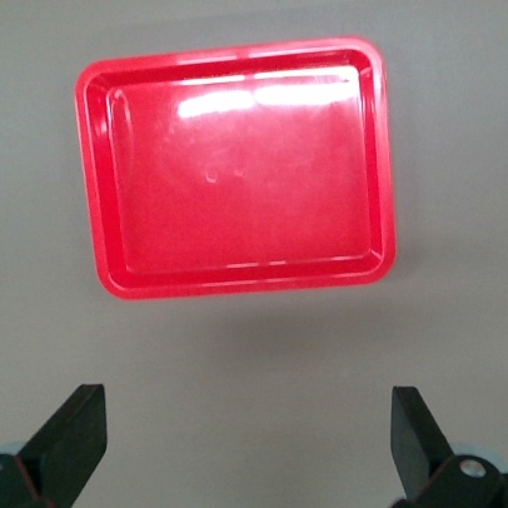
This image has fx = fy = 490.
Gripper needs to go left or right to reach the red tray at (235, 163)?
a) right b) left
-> b)
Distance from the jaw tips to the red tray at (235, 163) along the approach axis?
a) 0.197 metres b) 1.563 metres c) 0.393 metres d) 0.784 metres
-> c)
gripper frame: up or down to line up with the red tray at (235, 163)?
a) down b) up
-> b)
